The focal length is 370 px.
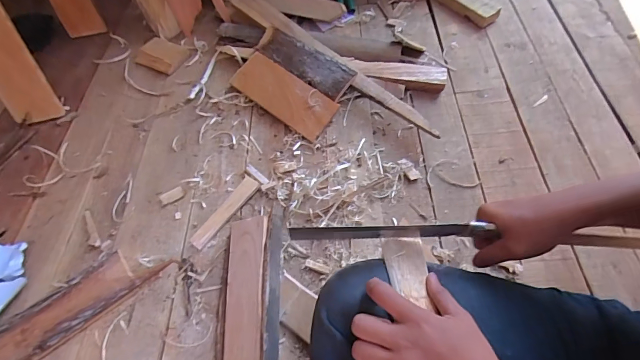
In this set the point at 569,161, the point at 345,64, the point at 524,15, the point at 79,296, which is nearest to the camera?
the point at 79,296

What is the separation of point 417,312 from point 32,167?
774mm

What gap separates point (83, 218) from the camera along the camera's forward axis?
67.2 centimetres

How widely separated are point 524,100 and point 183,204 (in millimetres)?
701

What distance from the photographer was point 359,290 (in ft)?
1.247

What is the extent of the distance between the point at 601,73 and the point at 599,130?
0.574 feet

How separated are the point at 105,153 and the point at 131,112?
11.0 cm

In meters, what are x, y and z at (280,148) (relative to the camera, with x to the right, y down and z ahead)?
(-0.078, -0.063, 0.726)

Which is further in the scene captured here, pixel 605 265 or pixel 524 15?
pixel 524 15

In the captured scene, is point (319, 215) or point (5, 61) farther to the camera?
point (5, 61)

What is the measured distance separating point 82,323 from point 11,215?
10.97 inches

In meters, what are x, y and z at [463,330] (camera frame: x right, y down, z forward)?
(0.126, 0.132, 0.329)

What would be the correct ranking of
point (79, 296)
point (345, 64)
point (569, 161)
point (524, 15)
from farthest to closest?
point (524, 15) → point (345, 64) → point (569, 161) → point (79, 296)

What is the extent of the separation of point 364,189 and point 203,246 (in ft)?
0.958

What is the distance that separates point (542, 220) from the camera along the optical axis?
0.376 m

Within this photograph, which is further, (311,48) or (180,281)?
(311,48)

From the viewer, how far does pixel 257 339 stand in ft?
1.586

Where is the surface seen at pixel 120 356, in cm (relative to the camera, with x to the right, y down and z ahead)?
(-28.9, 25.6, 54.3)

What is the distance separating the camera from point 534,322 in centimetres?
38.4

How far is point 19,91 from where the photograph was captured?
75.6 centimetres

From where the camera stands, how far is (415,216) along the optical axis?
24.81 inches

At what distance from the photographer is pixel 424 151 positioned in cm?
69.7

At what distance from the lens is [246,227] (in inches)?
22.10
